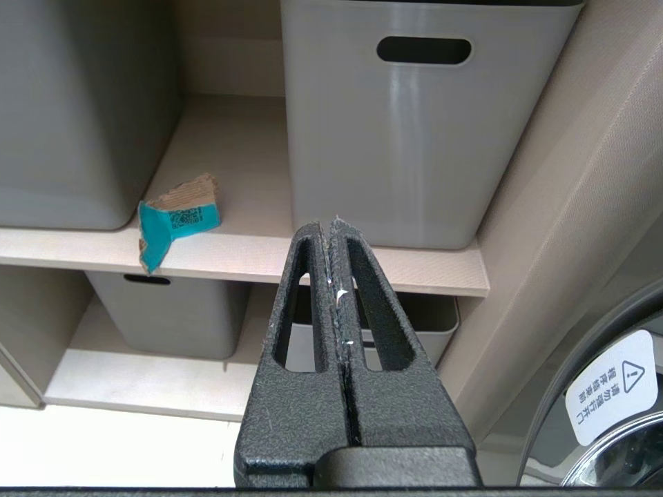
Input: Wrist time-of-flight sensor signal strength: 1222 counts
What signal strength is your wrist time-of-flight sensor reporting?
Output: My wrist time-of-flight sensor reports a signal strength of 1222 counts.
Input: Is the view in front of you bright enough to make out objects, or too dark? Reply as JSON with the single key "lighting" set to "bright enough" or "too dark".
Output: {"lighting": "bright enough"}
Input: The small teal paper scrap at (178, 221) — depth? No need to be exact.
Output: 56 centimetres
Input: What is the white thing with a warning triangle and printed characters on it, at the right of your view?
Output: A warning label
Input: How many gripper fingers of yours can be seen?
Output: Two fingers
